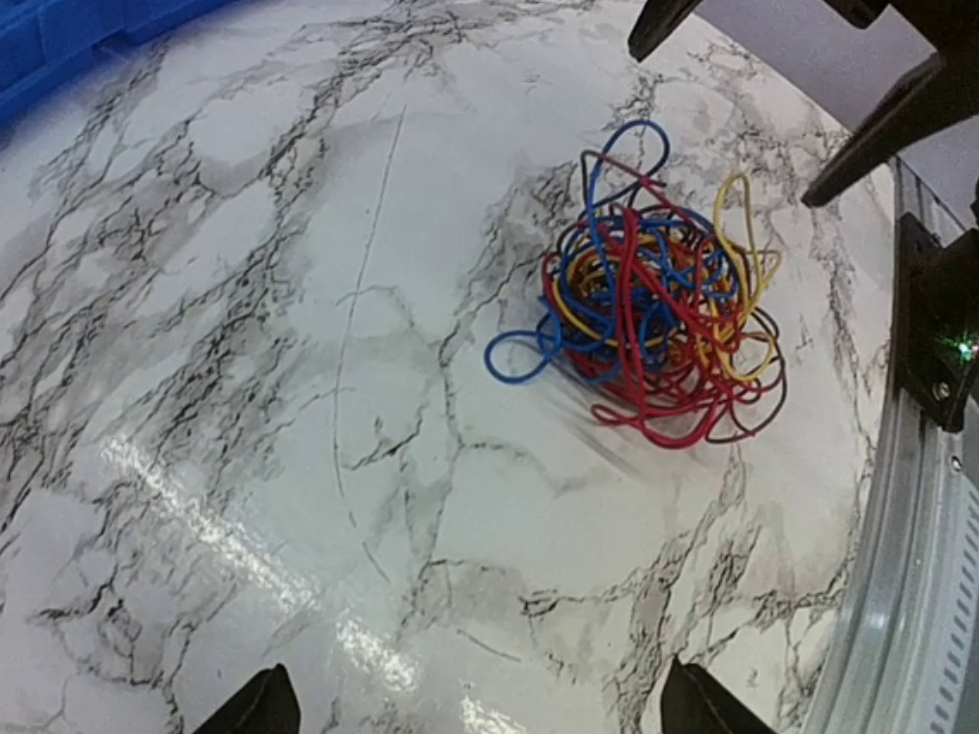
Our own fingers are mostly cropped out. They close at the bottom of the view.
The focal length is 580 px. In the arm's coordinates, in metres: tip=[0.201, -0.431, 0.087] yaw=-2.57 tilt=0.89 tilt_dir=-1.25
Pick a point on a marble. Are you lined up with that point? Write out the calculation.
Marble: pixel (224, 448)
Going straight down, the gripper lands at: (408, 679)
Error right in the image: about -0.060 m
Error up in the image: about 0.067 m
Image right, in the arm's axes = (cos(yaw), sin(yaw)) = (cos(-2.57), sin(-2.57)) = (-0.841, -0.541)
Image up, in the arm's axes = (-sin(yaw), cos(yaw)) = (0.541, -0.841)
Move = error right * image right + error up * image up = -0.060 * (-0.841, -0.541) + 0.067 * (0.541, -0.841) = (0.087, -0.024) m
New position = tip + move = (0.201, -0.431) + (0.087, -0.024) = (0.288, -0.455) m
Distance to move = sqrt(0.087^2 + (-0.024)^2) = 0.090 m
Lined up (within 0.02 m)? 0.090 >= 0.02, so no
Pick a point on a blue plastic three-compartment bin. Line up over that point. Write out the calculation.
Blue plastic three-compartment bin: pixel (62, 16)
Going straight down, the gripper lands at: (408, 679)
Error right in the image: about -0.170 m
Error up in the image: about 0.224 m
Image right, in the arm's axes = (cos(yaw), sin(yaw)) = (cos(-2.57), sin(-2.57)) = (-0.841, -0.541)
Image up, in the arm's axes = (-sin(yaw), cos(yaw)) = (0.541, -0.841)
Move = error right * image right + error up * image up = -0.170 * (-0.841, -0.541) + 0.224 * (0.541, -0.841) = (0.264, -0.096) m
New position = tip + move = (0.201, -0.431) + (0.264, -0.096) = (0.465, -0.527) m
Distance to move = sqrt(0.264^2 + (-0.096)^2) = 0.281 m
Lined up before the move (within 0.02 m)? 0.281 >= 0.02, so no
